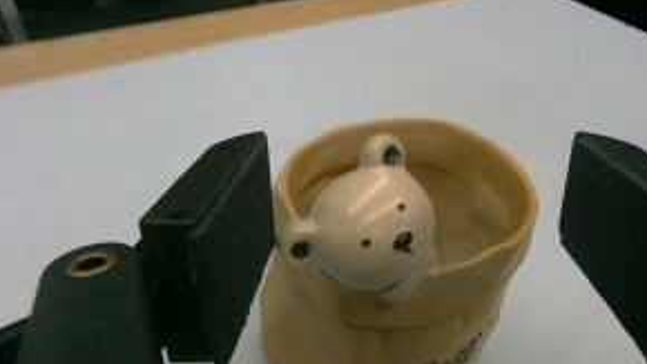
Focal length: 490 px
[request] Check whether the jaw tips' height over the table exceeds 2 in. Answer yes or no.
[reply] Yes
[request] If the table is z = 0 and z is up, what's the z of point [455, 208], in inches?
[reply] 2.1 in
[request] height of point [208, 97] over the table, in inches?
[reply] 0.0 in
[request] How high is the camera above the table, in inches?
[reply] 6.7 in
